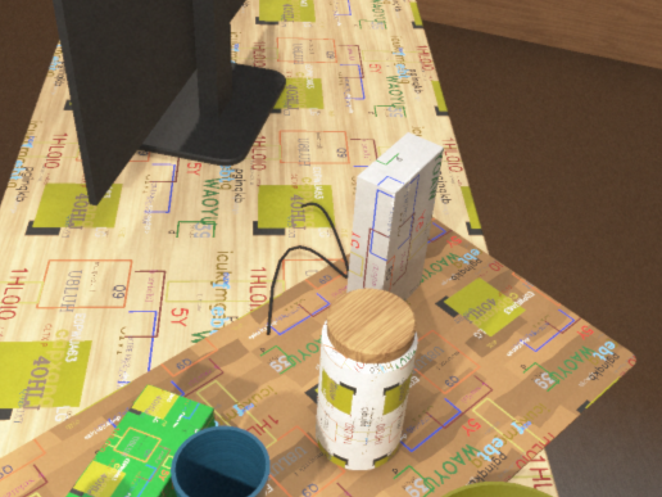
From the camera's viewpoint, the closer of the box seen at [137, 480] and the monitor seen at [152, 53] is the box.
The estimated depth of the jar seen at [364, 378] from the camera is sixty-two centimetres.
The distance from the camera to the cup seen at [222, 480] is sixty-four centimetres.
